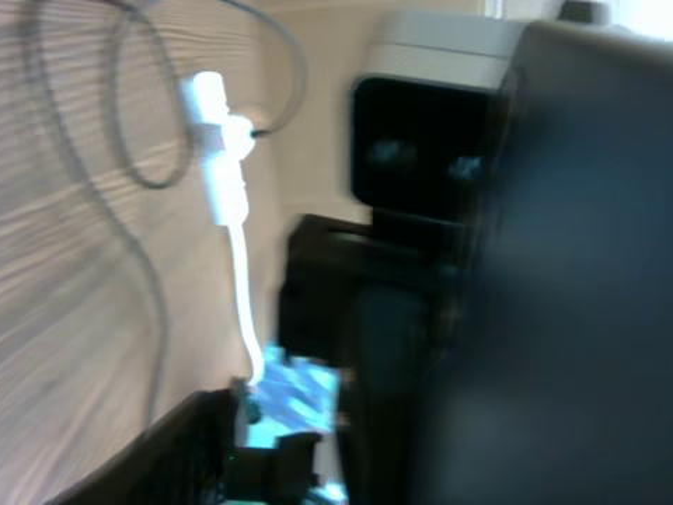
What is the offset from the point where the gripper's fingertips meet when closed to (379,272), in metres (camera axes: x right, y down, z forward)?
(0.015, -0.028, 0.037)

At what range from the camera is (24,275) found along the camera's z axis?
0.307m

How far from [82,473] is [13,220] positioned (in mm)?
206

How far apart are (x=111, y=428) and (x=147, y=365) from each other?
7.4cm

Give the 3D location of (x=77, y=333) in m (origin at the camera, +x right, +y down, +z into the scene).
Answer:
(-0.206, 0.064, 0.357)

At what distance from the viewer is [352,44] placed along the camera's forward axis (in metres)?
0.870

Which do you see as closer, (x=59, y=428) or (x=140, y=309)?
(x=59, y=428)

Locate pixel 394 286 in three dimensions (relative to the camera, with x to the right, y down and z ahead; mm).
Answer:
(16, 10, 130)

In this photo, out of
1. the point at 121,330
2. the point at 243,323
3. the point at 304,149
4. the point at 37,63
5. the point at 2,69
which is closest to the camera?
the point at 2,69

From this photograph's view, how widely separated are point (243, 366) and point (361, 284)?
645 millimetres

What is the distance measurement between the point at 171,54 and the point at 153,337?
32.3 centimetres

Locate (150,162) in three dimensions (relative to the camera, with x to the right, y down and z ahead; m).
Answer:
(-0.194, -0.094, 0.471)

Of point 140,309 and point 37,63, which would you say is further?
point 140,309

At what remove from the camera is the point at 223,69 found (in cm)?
68.3

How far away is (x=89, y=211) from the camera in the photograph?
1.227 feet

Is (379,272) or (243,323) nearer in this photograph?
(379,272)

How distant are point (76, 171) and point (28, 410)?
181 mm

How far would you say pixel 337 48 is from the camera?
87.8cm

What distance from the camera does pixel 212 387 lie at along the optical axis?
2.009 feet

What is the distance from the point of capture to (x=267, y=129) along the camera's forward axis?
896mm

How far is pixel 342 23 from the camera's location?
859mm

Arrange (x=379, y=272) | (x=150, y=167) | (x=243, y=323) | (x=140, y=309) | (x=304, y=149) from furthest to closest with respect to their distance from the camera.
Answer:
1. (x=304, y=149)
2. (x=243, y=323)
3. (x=150, y=167)
4. (x=140, y=309)
5. (x=379, y=272)

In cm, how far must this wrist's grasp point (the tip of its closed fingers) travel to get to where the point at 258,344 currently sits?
73.1

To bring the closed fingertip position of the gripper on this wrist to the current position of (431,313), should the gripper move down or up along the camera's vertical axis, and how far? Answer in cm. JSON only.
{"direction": "up", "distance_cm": 1.8}

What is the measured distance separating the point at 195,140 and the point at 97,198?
0.716 ft

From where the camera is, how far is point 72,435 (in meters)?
0.346
